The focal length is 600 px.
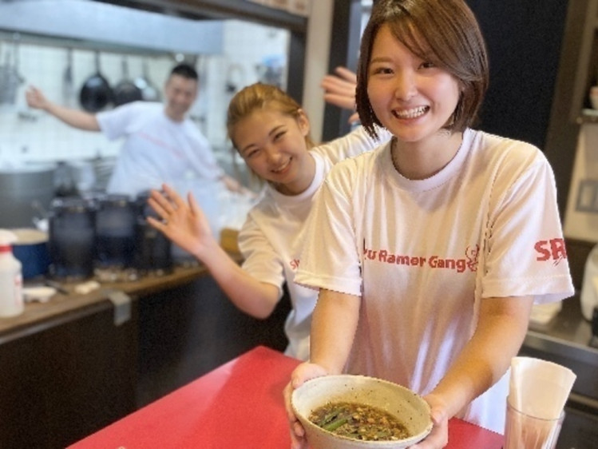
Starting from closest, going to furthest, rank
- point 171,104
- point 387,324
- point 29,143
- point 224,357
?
point 387,324
point 224,357
point 171,104
point 29,143

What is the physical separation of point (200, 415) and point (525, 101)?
5.20 feet

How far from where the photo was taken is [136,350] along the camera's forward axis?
1.78 meters

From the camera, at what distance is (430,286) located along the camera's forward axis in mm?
1013

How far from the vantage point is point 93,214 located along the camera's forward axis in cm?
180

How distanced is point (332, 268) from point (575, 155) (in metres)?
1.46

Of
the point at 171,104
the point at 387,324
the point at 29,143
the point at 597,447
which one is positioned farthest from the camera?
the point at 29,143

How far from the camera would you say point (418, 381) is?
1085 mm

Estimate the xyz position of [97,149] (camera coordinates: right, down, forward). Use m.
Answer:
(-1.23, -0.46, 3.66)

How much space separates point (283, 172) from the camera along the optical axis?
4.76 ft

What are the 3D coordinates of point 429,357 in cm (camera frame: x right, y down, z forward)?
(23, 24, 106)

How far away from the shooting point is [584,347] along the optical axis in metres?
1.71

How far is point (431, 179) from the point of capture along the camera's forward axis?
100 cm

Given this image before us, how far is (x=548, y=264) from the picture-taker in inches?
36.4

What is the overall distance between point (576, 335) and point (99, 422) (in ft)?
4.66

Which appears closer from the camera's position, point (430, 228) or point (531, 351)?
point (430, 228)

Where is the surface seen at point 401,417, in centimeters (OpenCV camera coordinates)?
(14, 26, 80)

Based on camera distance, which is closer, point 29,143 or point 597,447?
point 597,447

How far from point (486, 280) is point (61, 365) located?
3.68 ft

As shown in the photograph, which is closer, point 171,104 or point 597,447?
point 597,447

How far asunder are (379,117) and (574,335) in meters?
1.22

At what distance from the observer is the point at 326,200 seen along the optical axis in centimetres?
106

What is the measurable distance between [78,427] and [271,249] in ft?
2.35
